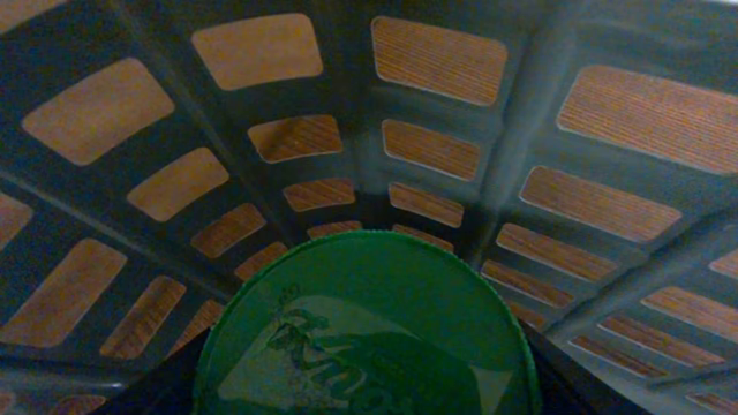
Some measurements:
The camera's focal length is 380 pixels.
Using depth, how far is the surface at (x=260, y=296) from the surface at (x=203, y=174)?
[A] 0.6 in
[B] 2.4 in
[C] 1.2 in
[C]

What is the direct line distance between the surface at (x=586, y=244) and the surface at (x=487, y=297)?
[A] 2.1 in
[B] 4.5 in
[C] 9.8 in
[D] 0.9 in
[D]

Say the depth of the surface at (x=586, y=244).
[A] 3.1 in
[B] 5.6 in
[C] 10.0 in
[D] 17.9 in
[A]

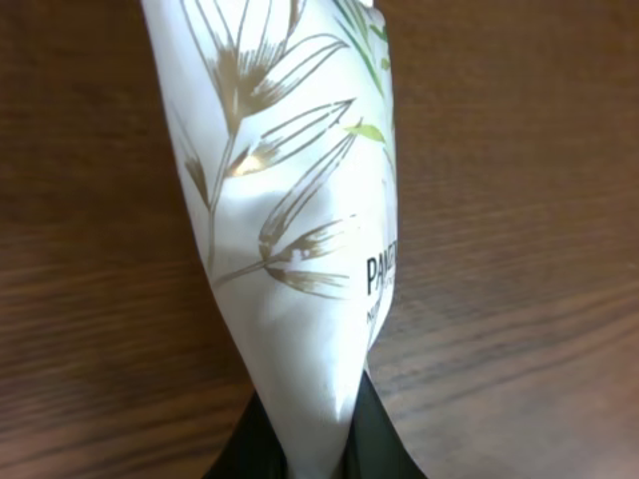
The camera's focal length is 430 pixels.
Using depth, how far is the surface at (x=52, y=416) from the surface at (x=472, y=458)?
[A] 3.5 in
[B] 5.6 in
[B]

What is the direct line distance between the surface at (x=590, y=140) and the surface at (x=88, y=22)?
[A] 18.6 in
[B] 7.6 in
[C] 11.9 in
[B]

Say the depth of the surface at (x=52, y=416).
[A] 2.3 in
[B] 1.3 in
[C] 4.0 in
[C]

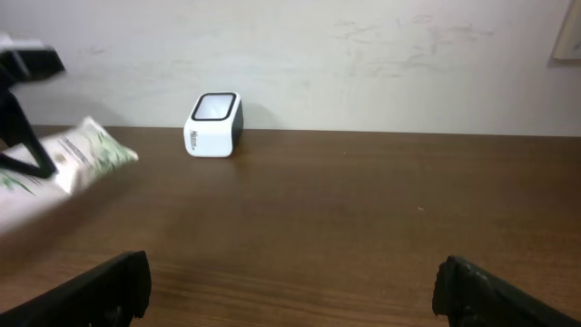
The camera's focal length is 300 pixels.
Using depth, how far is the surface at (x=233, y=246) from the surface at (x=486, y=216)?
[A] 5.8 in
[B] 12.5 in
[B]

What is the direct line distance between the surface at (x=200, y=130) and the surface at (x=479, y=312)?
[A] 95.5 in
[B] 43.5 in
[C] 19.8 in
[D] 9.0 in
[C]

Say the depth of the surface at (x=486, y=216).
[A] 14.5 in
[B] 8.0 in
[A]

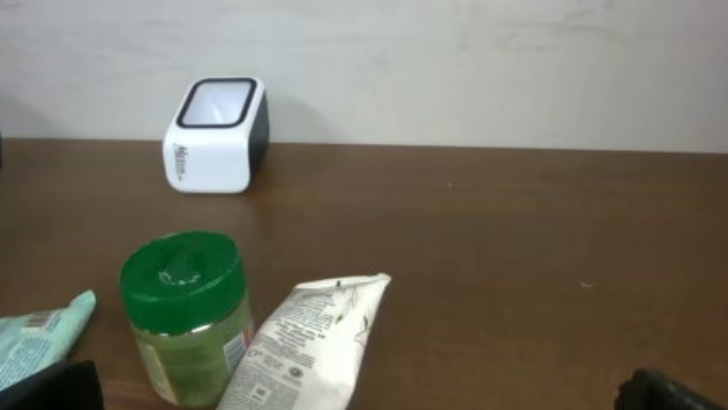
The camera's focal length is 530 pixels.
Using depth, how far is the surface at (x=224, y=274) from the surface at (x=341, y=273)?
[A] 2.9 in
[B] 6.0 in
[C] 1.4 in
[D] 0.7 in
[B]

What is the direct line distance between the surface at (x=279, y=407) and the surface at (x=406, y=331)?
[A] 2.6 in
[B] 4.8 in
[B]

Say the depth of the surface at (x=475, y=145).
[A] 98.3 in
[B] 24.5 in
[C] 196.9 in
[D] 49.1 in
[B]

